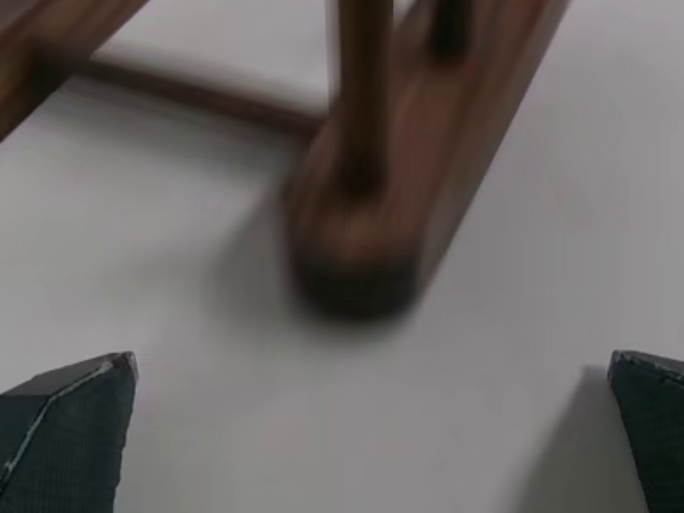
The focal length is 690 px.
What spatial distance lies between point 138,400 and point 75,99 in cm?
8.0

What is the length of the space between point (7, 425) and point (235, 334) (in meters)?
0.043

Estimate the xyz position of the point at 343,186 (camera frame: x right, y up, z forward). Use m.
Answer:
(0.000, 0.010, 0.106)

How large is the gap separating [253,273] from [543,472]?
0.055 m

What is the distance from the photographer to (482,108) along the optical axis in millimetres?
121

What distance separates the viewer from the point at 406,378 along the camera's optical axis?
104 millimetres

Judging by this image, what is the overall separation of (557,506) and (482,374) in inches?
0.86

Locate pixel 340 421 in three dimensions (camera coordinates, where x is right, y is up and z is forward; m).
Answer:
(0.000, -0.024, 0.099)

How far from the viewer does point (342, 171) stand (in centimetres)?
10.5

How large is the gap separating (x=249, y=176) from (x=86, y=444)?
65mm

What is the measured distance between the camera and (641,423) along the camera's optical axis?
0.092 meters

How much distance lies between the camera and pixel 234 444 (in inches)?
3.75

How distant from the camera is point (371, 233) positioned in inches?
3.99

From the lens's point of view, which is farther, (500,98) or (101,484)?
(500,98)

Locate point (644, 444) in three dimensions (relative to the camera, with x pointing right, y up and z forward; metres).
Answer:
(0.040, -0.025, 0.091)

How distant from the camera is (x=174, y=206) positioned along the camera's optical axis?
0.413ft

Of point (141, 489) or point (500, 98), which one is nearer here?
point (141, 489)

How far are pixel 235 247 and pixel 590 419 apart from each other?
6.3 cm

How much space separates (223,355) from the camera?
0.105m

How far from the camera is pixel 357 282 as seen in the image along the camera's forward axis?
103mm
